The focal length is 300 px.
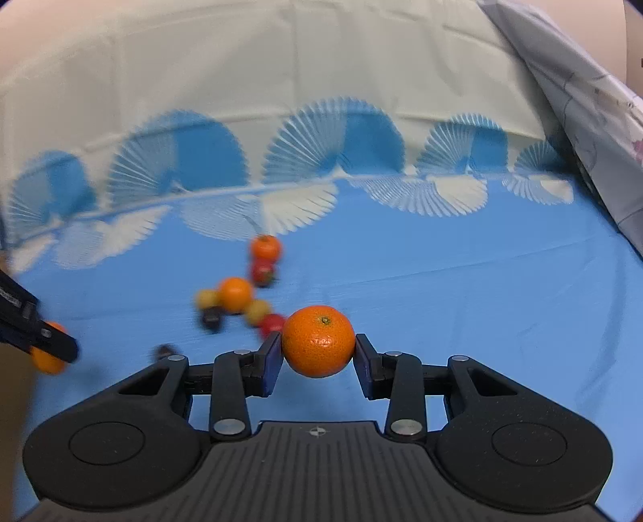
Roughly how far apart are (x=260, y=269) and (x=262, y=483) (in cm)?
28.7

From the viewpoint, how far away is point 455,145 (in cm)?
53.6

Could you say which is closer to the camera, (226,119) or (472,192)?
(226,119)

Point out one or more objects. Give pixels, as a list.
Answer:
- grey patterned fabric (583, 113)

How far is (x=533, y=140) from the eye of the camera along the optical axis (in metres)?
0.538

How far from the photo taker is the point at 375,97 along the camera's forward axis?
1.539ft

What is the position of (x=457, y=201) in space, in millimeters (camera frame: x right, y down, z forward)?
(234, -115, 460)

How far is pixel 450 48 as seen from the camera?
0.440 m

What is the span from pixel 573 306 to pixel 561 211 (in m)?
0.283

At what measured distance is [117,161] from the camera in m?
0.422

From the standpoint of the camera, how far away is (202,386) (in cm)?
8.7

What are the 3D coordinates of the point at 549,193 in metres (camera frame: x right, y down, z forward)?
(0.494, -0.163, 0.491)

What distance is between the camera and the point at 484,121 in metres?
0.515

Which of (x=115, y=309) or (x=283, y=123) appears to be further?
(x=283, y=123)

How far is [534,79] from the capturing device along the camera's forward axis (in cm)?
47.4

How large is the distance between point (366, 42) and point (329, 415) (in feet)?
1.851

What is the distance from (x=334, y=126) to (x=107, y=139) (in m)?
0.412

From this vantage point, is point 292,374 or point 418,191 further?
point 418,191
